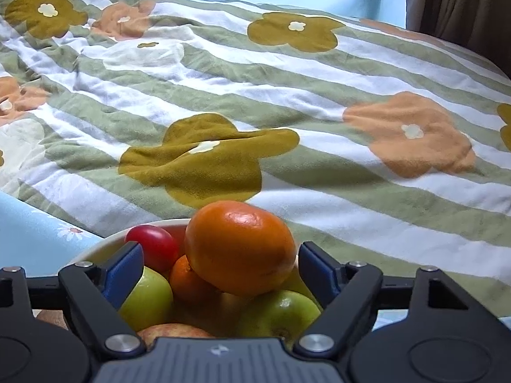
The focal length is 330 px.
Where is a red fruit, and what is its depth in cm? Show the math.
Position in the image: (153, 247)
Endpoints: (128, 230), (177, 260)
Span in the image = √((177 − 128)² + (260 − 230)²) = 57 px
Physical span ≈ 3.7 cm
Distance from the camera = focal length × physical span ÷ span in the image = 330 × 3.7 ÷ 57 = 21.4 cm
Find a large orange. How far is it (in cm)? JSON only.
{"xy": [240, 247], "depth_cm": 13.5}
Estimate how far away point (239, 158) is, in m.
0.520
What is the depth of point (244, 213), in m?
0.143
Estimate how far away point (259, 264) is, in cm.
13.5
